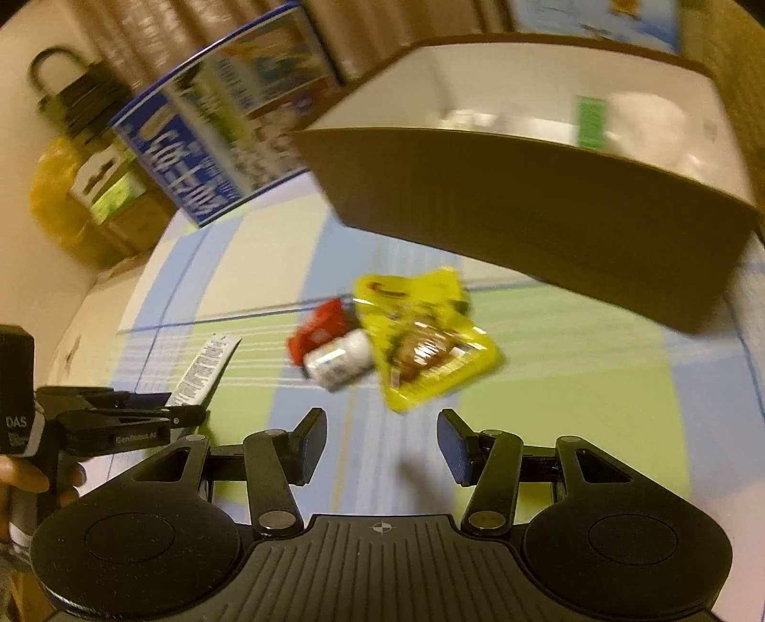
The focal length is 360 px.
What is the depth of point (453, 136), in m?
0.179
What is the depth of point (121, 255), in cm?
123.5
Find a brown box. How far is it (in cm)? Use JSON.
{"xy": [644, 238], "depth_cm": 15.3}
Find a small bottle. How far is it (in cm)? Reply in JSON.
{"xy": [341, 359], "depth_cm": 24.6}
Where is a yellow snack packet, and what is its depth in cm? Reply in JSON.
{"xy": [429, 348], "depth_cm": 23.4}
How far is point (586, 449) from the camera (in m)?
0.076
